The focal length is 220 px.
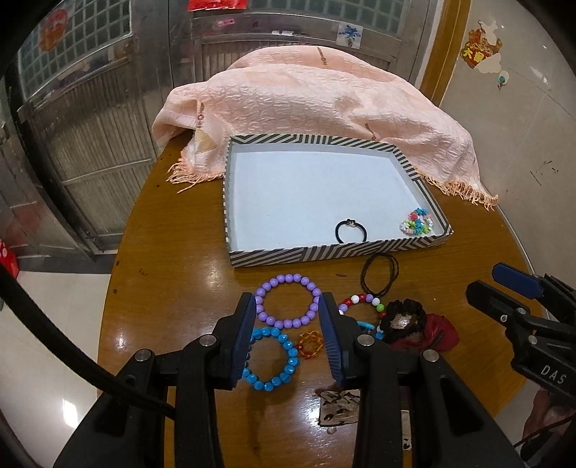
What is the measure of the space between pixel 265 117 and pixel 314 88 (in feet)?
0.383

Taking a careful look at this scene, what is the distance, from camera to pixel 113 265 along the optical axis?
0.754 ft

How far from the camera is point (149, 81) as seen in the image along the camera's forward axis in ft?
1.489

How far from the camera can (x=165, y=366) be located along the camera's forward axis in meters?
0.065

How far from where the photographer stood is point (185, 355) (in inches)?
2.58

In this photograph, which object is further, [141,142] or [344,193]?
[141,142]

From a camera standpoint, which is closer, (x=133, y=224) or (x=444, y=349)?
(x=444, y=349)

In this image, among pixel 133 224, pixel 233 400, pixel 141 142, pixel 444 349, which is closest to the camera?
pixel 233 400

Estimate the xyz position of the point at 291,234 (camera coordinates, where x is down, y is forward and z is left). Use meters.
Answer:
(-0.009, 0.281, -0.003)

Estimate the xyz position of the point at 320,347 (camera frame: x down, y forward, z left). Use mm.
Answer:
(107, 205, -32)

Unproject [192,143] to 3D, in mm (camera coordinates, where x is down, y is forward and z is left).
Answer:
(-181, 353, 177)

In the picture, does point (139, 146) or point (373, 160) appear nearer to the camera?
point (373, 160)

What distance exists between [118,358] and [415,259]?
40.7 cm

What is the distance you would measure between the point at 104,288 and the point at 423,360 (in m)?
1.474

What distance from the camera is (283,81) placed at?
0.336 meters

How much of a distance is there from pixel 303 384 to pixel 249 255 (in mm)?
143

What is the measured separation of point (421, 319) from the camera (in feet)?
0.723

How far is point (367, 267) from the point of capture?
0.869ft

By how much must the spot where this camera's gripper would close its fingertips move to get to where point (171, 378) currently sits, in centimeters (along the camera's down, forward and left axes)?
(1.7, -6.8, 4.4)

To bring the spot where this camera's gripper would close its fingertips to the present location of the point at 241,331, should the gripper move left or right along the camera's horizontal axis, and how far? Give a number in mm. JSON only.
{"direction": "left", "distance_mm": 20}

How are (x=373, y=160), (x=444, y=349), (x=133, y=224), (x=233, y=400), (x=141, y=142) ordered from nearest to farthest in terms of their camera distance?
(x=233, y=400) → (x=444, y=349) → (x=133, y=224) → (x=373, y=160) → (x=141, y=142)

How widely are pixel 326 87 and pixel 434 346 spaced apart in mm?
480

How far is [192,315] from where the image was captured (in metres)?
0.213

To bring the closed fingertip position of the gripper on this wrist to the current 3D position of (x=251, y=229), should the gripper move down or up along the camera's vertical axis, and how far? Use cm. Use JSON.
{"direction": "up", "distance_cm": 5.1}

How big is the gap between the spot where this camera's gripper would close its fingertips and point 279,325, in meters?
0.095

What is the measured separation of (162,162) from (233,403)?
1.330 ft

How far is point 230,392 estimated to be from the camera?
17.2 cm
